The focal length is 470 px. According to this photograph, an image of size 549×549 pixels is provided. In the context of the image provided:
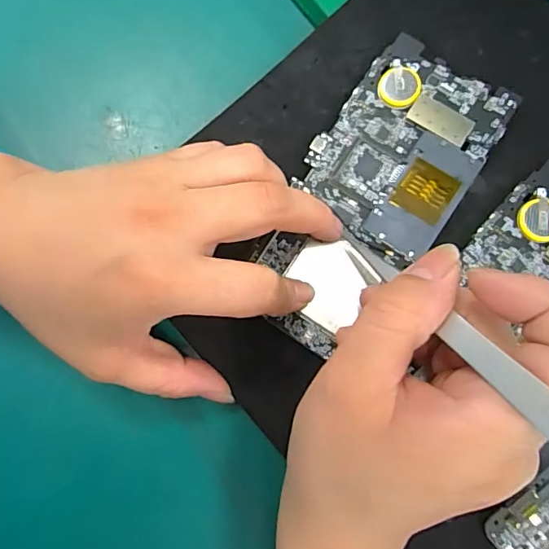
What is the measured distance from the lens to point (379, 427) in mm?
140

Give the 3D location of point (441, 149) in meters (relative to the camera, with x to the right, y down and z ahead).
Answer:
(0.079, -0.059, 0.219)

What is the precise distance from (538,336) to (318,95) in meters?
0.167

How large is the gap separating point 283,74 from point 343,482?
200 mm

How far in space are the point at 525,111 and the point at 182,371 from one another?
20.3 centimetres

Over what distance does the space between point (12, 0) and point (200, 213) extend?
1.096 ft

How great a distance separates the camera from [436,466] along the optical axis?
0.423ft

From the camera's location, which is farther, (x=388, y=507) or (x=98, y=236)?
(x=98, y=236)

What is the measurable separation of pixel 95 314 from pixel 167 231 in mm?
41

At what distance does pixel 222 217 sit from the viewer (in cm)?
18.1

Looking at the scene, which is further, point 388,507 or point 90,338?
point 90,338

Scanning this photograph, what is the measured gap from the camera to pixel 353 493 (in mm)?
143

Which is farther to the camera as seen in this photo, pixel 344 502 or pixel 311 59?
pixel 311 59

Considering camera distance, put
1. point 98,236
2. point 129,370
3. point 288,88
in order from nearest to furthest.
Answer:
point 98,236 → point 129,370 → point 288,88

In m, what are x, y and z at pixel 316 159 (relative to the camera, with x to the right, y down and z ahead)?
(0.021, -0.057, 0.233)

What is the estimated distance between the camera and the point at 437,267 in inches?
5.98

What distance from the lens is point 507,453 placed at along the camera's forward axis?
0.413 feet

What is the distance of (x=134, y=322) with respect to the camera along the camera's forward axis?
0.603 ft

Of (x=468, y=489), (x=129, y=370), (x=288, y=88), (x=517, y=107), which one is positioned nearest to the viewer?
(x=468, y=489)

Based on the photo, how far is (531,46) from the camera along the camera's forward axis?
0.755 ft

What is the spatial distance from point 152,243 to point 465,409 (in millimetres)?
119

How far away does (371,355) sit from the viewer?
14.6 cm

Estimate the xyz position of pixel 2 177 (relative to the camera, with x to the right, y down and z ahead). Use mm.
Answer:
(-109, -39, 191)
